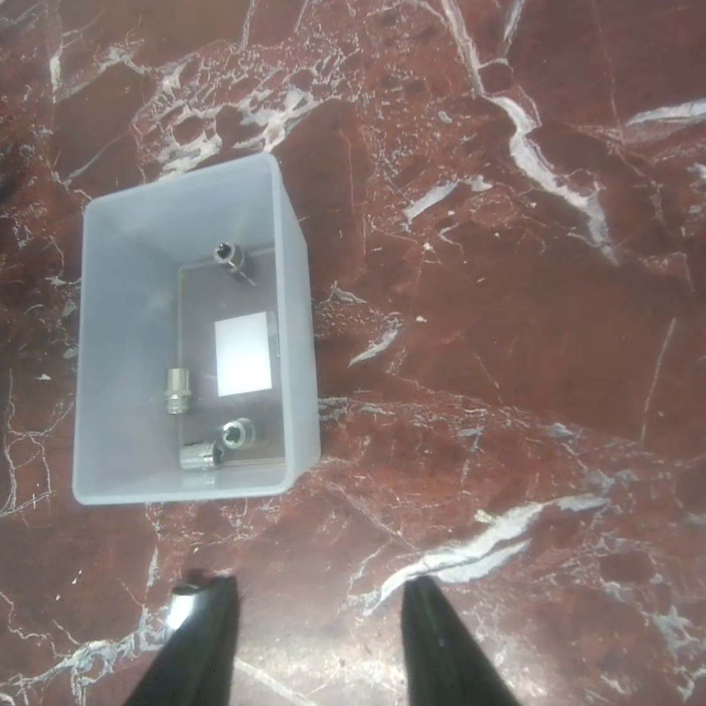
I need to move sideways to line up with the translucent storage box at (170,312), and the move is 98mm to the left.
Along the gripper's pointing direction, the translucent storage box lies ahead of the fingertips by 198mm.
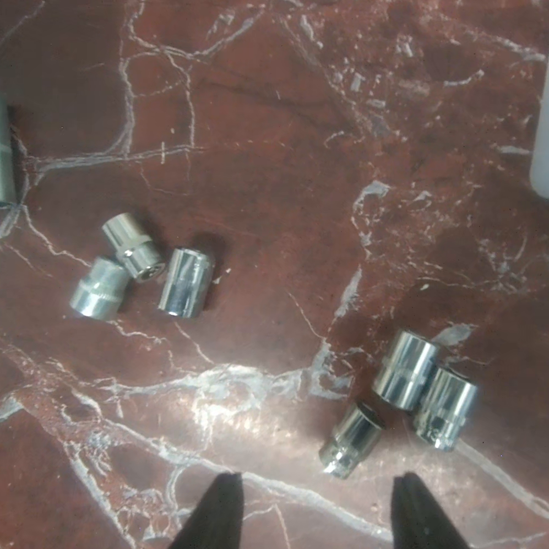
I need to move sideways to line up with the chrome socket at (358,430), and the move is 16mm to the right.
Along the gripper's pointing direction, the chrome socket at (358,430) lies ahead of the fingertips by 40mm.
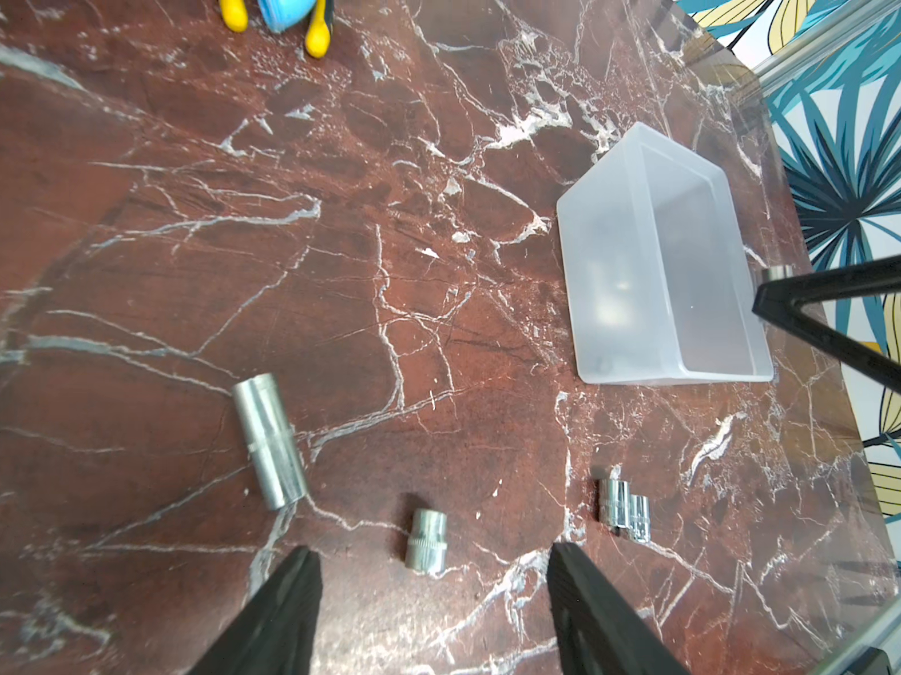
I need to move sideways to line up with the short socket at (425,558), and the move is 3mm to the left.
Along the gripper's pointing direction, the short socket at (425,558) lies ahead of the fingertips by 47mm.
